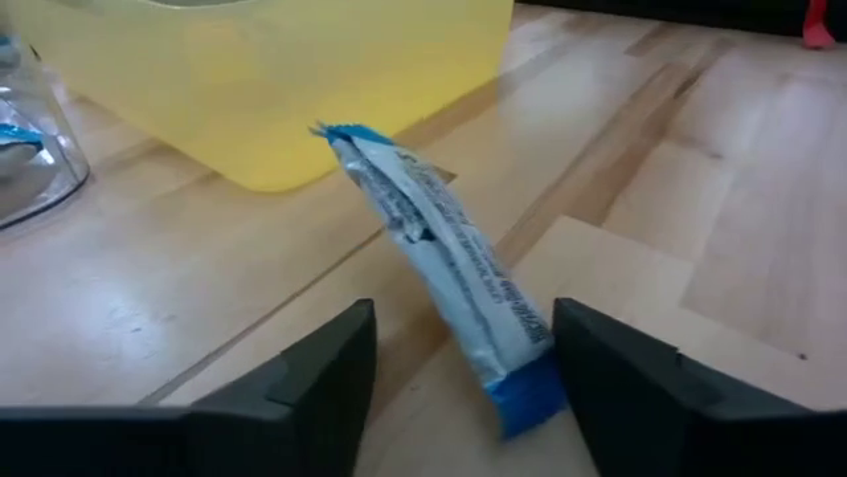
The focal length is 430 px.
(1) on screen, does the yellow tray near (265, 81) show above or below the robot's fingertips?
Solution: above
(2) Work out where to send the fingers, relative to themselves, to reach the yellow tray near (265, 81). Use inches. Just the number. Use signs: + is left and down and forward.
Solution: 2.4, -2.2, 1.7
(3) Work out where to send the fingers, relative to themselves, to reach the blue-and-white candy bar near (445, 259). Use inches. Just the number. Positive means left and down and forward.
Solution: 0.2, -0.8, -0.3
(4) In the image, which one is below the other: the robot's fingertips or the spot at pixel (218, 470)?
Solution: the spot at pixel (218, 470)
